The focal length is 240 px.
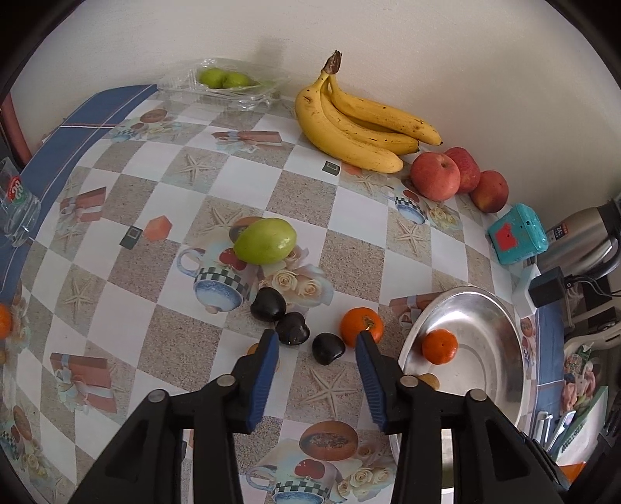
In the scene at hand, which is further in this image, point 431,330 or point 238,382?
point 431,330

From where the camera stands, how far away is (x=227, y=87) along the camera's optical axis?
10.96 inches

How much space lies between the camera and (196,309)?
187mm

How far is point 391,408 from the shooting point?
68 millimetres

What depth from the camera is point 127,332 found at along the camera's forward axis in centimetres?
16.0

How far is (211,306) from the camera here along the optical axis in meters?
0.19

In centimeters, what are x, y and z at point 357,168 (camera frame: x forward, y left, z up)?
(29.5, -5.8, 14.0)

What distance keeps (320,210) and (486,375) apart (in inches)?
11.67

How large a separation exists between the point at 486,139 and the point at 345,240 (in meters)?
0.37

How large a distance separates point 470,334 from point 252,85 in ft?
1.55

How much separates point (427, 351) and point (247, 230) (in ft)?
0.66

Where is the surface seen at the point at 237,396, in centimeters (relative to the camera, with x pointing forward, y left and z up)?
(7.3, 2.7, -4.3)

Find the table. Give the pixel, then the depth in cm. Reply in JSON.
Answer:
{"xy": [295, 193], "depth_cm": 25.1}

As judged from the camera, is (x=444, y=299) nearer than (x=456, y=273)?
Yes

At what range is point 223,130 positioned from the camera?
10.59 inches

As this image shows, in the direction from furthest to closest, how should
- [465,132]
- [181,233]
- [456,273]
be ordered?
[465,132], [456,273], [181,233]

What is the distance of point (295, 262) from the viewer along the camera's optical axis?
0.737 feet

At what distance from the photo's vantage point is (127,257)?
0.598 feet

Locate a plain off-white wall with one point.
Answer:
(446, 59)
